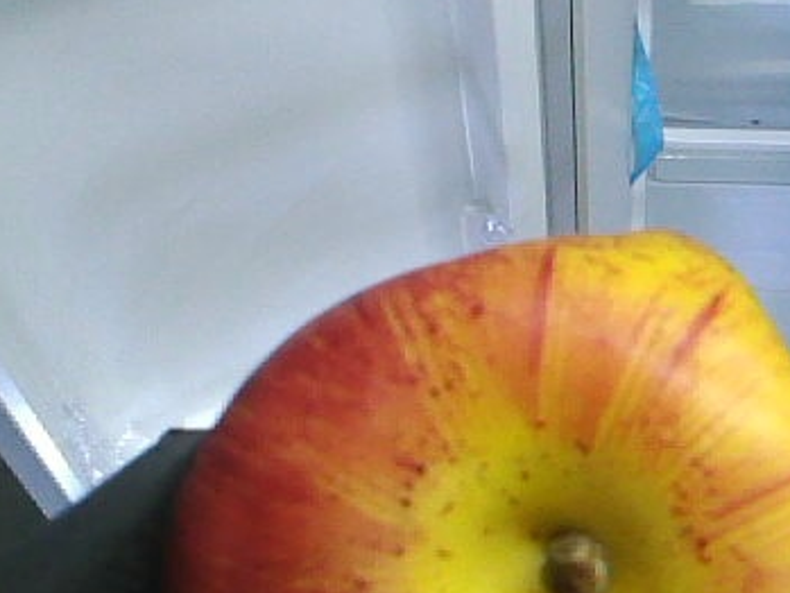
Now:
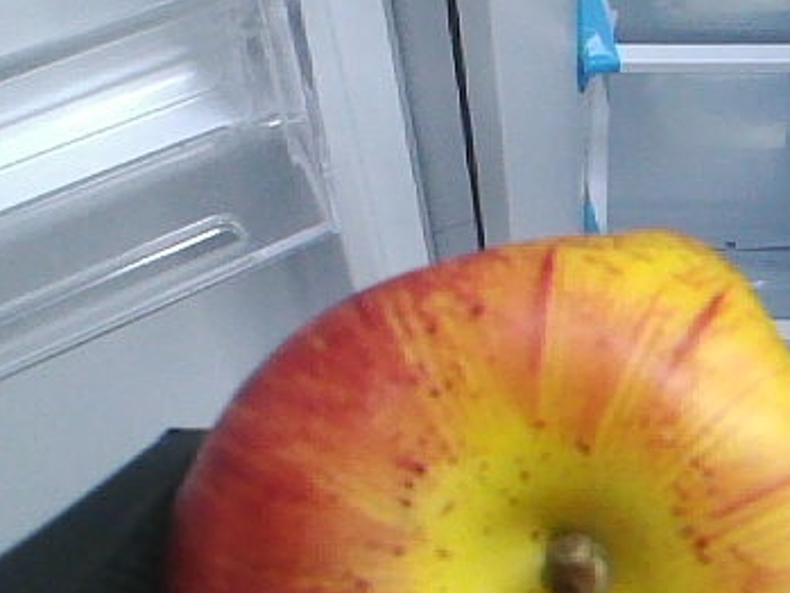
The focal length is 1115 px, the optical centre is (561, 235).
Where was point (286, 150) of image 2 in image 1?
out of view
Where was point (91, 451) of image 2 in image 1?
[281, 81]
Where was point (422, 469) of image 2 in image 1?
moved
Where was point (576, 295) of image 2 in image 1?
moved
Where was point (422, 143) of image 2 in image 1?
out of view
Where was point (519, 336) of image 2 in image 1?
moved
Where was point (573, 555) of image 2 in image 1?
moved
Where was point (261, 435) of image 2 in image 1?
on the gripper
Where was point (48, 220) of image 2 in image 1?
out of view
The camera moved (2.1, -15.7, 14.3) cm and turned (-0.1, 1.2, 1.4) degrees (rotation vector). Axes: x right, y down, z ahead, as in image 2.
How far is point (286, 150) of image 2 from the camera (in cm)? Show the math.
Match in image 1: out of view, so can't triangulate
Depth by eye: about 31.5 cm
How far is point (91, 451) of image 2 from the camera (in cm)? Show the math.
Match in image 1: (281, 81)
Lens distortion: small
With the camera's turn undone = (281, 81) rotated by (0.1, -1.2, -1.4) degrees = (252, 85)
Disparity in y = 85 - 451 = -366 px
Pixels from centre = 85 - 235 = -150 px
Depth = (focal length * move down - pixels from centre * move ahead) / disparity = (1115 * (-15.7) - (-150) * 14.3) / (-366) = (-17505.5 - (-2145)) / (-366) = -15360.5 / (-366) = 42.0 cm
